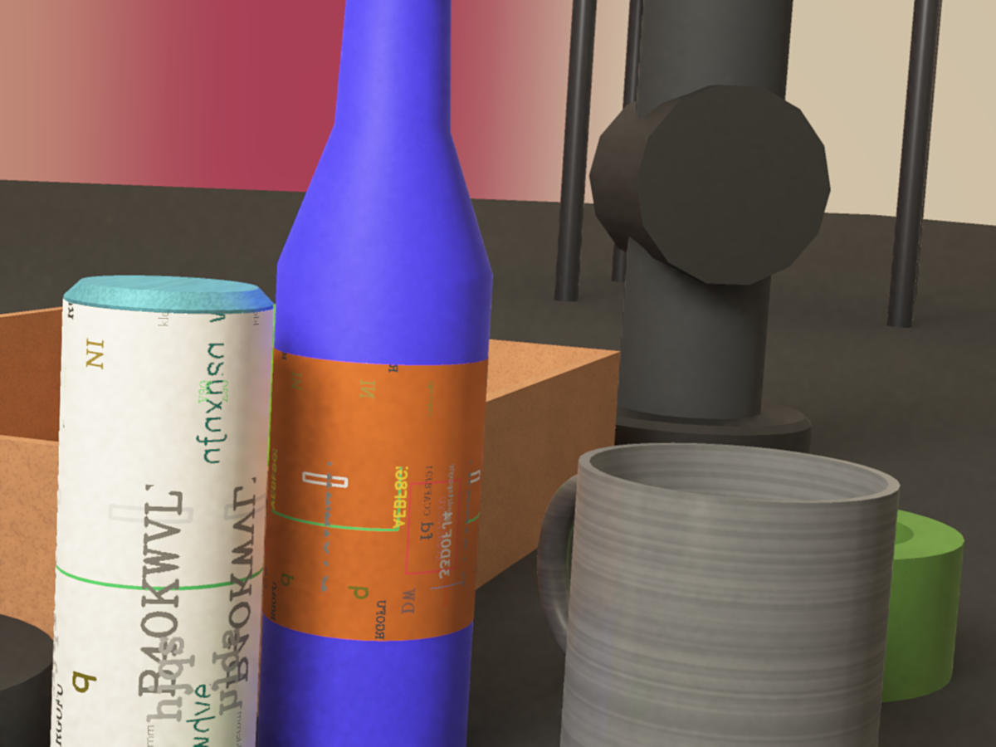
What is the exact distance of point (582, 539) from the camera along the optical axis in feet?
1.613

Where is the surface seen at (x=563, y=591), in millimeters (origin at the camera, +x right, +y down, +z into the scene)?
(20, 67, 560)

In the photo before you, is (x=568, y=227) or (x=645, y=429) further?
(x=568, y=227)

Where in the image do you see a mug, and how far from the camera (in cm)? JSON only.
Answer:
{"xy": [720, 597], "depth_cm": 46.1}

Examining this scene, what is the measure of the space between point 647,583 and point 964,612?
29.6 cm

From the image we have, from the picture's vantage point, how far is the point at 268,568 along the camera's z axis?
19.79 inches

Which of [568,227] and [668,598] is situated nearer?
[668,598]

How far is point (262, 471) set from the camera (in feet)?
1.526

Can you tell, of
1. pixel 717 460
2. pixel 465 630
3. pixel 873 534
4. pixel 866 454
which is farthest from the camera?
pixel 866 454

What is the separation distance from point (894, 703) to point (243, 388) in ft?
0.860

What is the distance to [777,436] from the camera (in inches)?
37.76

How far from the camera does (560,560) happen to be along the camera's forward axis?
1.839 ft

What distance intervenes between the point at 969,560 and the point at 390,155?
1.443ft

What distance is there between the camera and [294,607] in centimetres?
49.2

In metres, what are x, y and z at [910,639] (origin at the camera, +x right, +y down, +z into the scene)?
(0.136, 0.088, 0.596)

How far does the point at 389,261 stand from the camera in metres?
0.475

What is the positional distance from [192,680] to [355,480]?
68 mm

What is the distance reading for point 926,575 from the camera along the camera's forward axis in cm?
59.7
